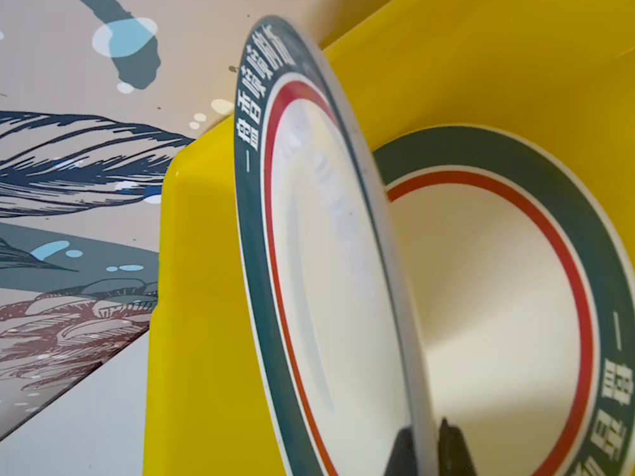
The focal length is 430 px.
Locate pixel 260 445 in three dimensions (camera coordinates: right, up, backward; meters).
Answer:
(-0.026, -0.105, -0.257)

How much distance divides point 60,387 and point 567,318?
59.6 centimetres

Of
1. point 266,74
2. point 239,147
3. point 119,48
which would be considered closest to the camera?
point 266,74

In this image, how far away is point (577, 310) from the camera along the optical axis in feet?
0.531

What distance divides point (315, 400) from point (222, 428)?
0.275 feet

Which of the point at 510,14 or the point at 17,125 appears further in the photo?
the point at 17,125

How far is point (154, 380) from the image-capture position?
0.845 ft

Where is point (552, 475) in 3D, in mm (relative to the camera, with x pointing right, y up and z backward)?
(94, -90, -161)

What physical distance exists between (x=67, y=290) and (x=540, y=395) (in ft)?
1.257

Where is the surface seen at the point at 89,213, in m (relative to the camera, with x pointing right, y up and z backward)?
(-0.147, 0.017, -0.340)

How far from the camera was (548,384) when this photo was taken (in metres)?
0.169

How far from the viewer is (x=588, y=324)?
0.516 ft

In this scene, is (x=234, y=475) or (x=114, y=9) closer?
(x=114, y=9)

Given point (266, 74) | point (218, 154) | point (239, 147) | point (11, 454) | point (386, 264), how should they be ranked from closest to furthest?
1. point (386, 264)
2. point (266, 74)
3. point (239, 147)
4. point (218, 154)
5. point (11, 454)

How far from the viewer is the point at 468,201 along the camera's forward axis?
0.671ft

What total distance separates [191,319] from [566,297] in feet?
0.645

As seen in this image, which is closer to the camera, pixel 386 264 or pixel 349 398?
pixel 386 264

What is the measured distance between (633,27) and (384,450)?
200mm

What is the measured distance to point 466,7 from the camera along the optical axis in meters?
0.163

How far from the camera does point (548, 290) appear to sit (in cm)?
17.3

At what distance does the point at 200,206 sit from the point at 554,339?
206 mm

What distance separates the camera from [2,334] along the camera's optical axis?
1.531ft

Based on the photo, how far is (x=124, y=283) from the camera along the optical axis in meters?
0.424
